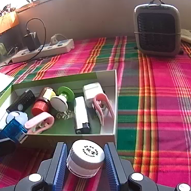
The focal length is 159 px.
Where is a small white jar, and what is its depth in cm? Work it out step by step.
Location: (85, 157)
Opposite edges: (69, 152), (101, 166)
Apparent span = √((101 - 69)² + (166 - 152)²) = 35 px
Physical span ≈ 2.6 cm
Distance = focal length × physical span / apparent span = 159 × 2.6 / 35 = 11.8 cm
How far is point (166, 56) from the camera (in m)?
0.349
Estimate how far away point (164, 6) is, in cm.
27.5
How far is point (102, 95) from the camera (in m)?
0.240
